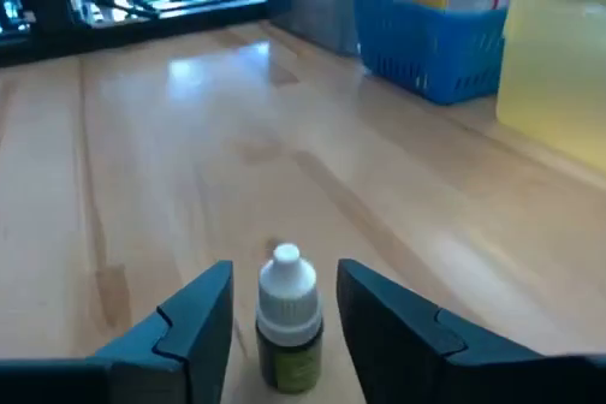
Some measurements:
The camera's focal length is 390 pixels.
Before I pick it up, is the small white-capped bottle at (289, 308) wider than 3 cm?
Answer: No
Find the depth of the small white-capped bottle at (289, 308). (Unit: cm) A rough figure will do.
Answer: 9
